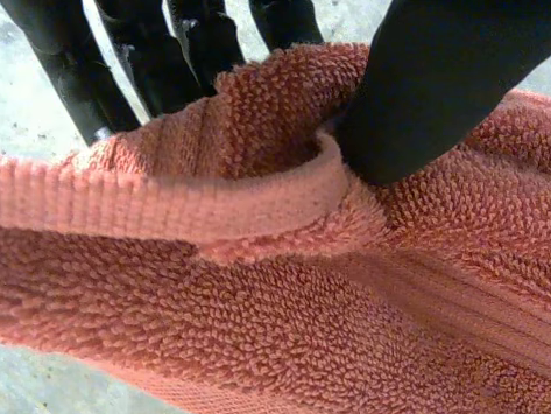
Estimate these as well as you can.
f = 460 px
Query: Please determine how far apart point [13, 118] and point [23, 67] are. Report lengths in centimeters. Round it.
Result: Roughly 10 cm in a straight line.
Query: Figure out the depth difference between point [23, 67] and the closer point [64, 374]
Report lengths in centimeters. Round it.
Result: Roughly 11 cm.
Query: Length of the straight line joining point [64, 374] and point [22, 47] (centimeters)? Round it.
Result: Roughly 58 cm in a straight line.
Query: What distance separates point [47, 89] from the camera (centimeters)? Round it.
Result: Point [47, 89] sits about 79 cm away.
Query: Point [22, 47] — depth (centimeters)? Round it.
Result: It's 80 cm away.
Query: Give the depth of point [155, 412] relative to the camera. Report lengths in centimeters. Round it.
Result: It's 67 cm away.
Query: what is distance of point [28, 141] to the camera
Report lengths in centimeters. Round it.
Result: Roughly 76 cm from the viewpoint.
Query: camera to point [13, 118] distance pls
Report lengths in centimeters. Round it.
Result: Around 77 cm.
